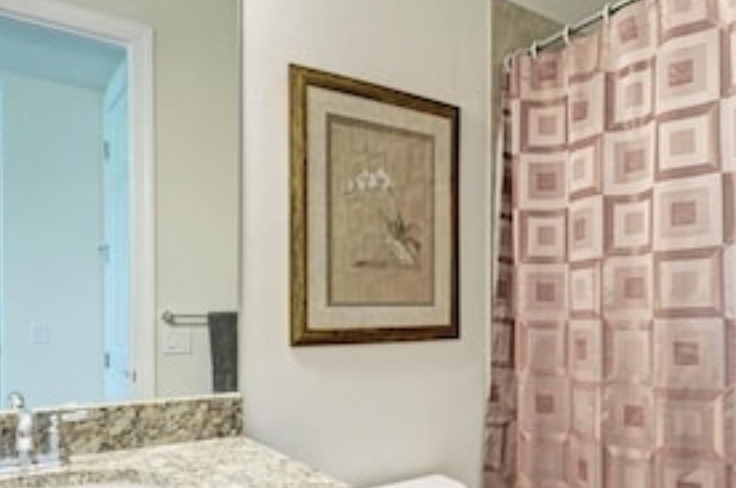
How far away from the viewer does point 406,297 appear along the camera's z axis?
73.6 inches

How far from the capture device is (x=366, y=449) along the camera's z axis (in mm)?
1755

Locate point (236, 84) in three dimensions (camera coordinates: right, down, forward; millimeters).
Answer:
(-305, -369, 1654)

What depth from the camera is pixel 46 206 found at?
1.50 metres

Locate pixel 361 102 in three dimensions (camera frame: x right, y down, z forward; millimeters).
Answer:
(-8, -365, 1821)

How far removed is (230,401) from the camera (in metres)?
1.56

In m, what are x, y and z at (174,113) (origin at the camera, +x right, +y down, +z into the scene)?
(-0.44, -0.29, 1.62)

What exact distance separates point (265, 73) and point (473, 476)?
1.30 metres

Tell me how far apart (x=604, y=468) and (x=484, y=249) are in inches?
29.5

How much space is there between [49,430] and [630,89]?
1.59 m

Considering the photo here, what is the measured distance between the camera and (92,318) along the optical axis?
1.50 meters

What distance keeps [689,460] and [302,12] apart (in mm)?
1463

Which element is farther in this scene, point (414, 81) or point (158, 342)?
point (414, 81)

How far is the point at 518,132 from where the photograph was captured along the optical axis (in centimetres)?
206

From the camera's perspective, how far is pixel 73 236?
152 centimetres

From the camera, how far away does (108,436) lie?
4.66ft

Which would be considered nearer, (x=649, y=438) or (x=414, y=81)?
(x=649, y=438)

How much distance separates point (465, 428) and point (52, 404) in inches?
44.7

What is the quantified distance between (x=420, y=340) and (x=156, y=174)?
0.83 m

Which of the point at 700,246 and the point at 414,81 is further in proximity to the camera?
the point at 414,81

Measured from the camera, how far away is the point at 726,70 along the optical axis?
150 centimetres
